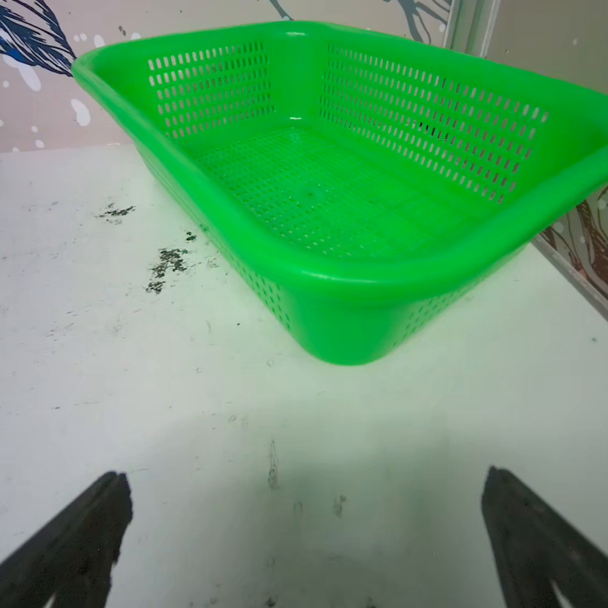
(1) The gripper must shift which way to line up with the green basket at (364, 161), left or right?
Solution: right
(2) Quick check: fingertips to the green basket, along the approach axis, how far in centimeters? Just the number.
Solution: 32.4
